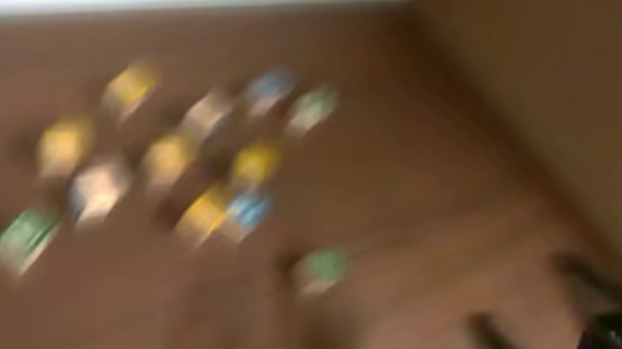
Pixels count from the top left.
Input: Roughly how far is point (x=270, y=123) from point (x=278, y=120) in the actual scene (millimeters)? Roughly is fine.
Output: 14 millimeters
Input: Which lies at a shorter distance from the camera: point (x=506, y=74) or point (x=167, y=121)?
(A) point (x=506, y=74)
(B) point (x=167, y=121)
Output: B
Input: i need the depth for point (x=270, y=123)
(A) 676 millimeters
(B) 324 millimeters
Output: A
Input: How far is point (x=445, y=160) from where the picture was taken?
(A) 305 millimeters
(B) 1322 millimeters
(C) 497 millimeters
(D) 811 millimeters
Output: D
Input: Is point (x=506, y=324) or is point (x=268, y=326) the farther one from the camera?
(A) point (x=268, y=326)
(B) point (x=506, y=324)
Output: B
Input: Find the depth of point (x=278, y=120).
(A) 366 millimeters
(B) 685 millimeters
Output: B
Input: Please give distance of point (x=506, y=74) from point (x=445, y=160).
(A) 505 millimeters
(B) 314 millimeters
Output: B
Input: Kindly provide the distance between point (x=167, y=121) and point (x=506, y=324).
(A) 909 millimeters
(B) 236 millimeters
(C) 463 millimeters
(D) 1783 millimeters
Output: C
